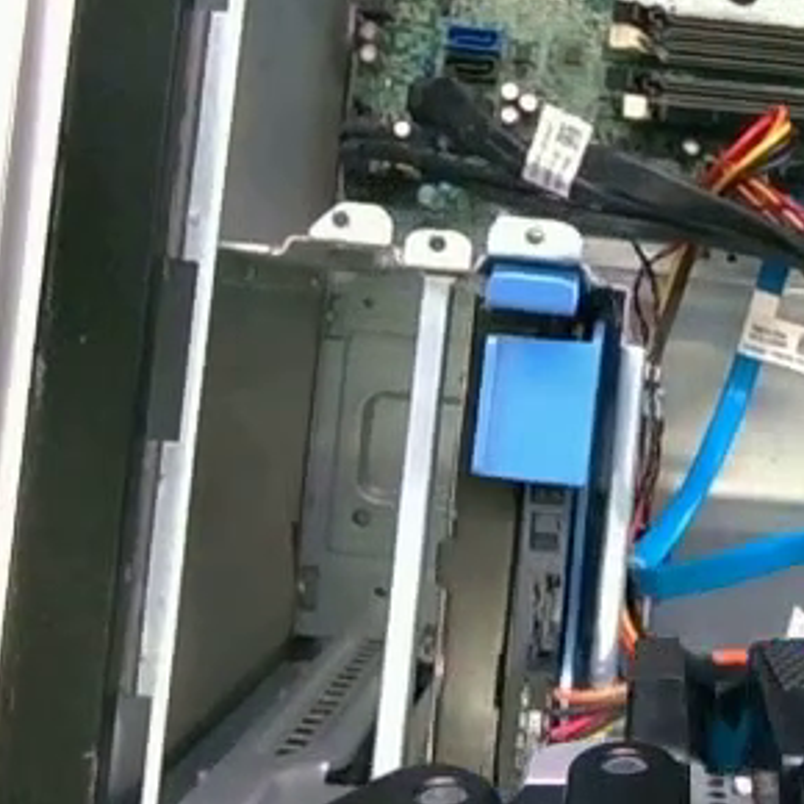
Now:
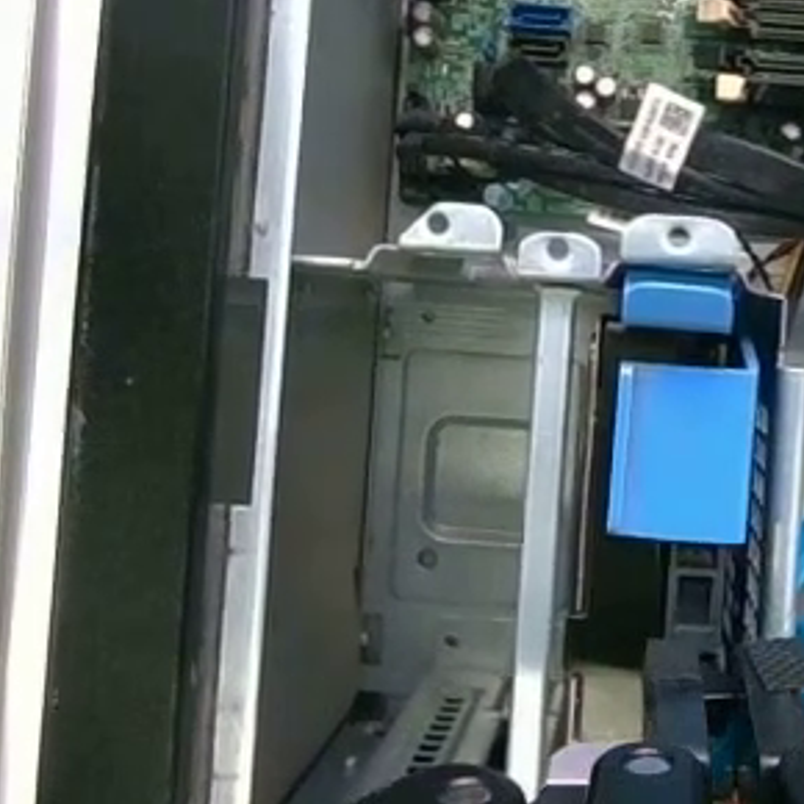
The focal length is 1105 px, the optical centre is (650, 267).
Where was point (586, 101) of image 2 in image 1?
[509, 115]
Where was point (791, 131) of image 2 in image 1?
[691, 147]
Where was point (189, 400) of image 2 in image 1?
[131, 355]
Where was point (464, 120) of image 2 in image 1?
[401, 128]
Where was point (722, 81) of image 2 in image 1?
[628, 102]
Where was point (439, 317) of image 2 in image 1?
[378, 303]
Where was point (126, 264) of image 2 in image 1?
[83, 246]
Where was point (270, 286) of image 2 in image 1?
[200, 269]
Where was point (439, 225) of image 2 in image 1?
[341, 221]
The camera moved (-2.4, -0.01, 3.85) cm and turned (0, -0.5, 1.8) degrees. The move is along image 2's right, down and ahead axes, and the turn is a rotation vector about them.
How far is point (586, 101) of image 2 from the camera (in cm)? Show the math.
Match in image 1: (509, 115)
Lens distortion: small
With the camera's turn undone = (509, 115) rotated by (0, 0.5, -1.8) degrees = (514, 120)
Parallax in x = 514 − 586 = -72 px
Pixels from centre = 514 − 650 = -136 px
Depth = (focal length × move right − pixels from centre × move ahead) / parallax = (1105 × (-2.4) − (-136) × 3.85) / (-72) = (-2652 − (-523.6)) / (-72) = -2128.4 / (-72) = 29.6 cm
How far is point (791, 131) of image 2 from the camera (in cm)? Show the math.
Match in image 1: (691, 147)
Lens distortion: small
With the camera's turn undone = (691, 147) rotated by (0, 0.5, -1.8) degrees = (697, 146)
Parallax in x = 697 − 791 = -94 px
Pixels from centre = 697 − 650 = 47 px
Depth = (focal length × move right − pixels from centre × move ahead) / parallax = (1105 × (-2.4) − 47 × 3.85) / (-94) = (-2652 − 180.95) / (-94) = -2832.95 / (-94) = 30.1 cm
